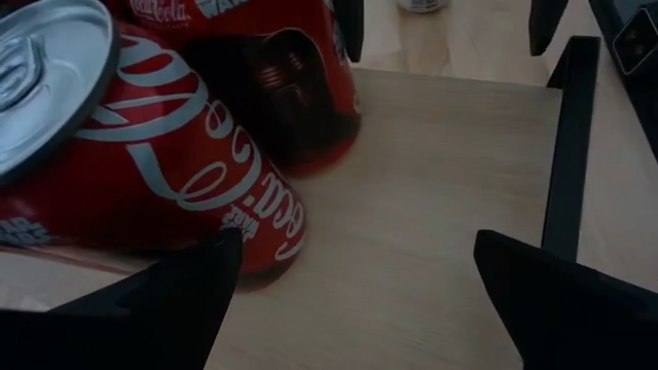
Operator: What's the remaining forward stroke to the thin dark bar near [574, 75] in metres?
Robot: Something like 0.054 m.
Operator: Please find the distance between the can near [136, 170] and the gripper's fingertips. I need it in metres.
Robot: The fingertips are 0.068 m from the can near [136, 170].
Operator: The thin dark bar near [574, 75] is on the left or the right of the end effector?
Robot: Right, judging by the image.
